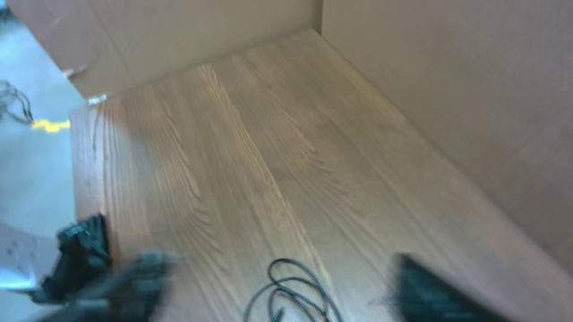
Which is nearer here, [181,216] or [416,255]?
[416,255]

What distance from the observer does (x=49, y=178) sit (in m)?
1.89

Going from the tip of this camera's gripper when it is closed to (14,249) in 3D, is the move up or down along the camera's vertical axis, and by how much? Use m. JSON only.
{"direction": "down", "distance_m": 0.078}

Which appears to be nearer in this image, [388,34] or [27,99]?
[388,34]

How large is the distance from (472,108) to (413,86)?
6.08 inches

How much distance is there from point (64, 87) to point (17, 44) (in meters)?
1.09

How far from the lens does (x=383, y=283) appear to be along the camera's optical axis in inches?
20.36

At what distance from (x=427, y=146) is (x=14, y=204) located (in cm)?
231.9

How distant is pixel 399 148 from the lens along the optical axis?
0.69m

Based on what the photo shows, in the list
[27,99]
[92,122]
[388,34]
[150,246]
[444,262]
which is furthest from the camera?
[27,99]

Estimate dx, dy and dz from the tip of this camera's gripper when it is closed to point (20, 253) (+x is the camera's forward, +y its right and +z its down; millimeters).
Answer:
(273, -337, 85)

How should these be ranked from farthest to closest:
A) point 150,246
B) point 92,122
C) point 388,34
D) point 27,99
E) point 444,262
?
point 27,99 → point 92,122 → point 388,34 → point 150,246 → point 444,262

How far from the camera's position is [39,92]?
7.999 feet

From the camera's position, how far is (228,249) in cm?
57.3

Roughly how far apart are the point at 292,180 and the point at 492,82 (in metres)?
0.42

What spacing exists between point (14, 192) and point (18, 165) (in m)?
0.24

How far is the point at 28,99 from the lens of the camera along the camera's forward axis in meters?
2.39

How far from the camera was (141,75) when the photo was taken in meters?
0.88

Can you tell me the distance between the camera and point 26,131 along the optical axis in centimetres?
217.0

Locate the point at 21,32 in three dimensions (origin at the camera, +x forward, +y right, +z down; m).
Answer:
(3.051, -2.783, -1.347)

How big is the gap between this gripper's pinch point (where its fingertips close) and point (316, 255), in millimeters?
487

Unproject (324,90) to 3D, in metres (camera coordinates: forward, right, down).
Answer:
(0.822, 0.115, -0.195)

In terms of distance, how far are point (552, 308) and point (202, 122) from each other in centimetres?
80.9

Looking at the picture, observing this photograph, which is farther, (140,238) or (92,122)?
(92,122)

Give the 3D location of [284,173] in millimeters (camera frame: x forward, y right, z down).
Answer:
(669, 1, 31)

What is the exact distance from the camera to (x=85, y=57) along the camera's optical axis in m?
0.77

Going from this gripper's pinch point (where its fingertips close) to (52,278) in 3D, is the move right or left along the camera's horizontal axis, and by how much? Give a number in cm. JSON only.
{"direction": "left", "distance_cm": 32.4}
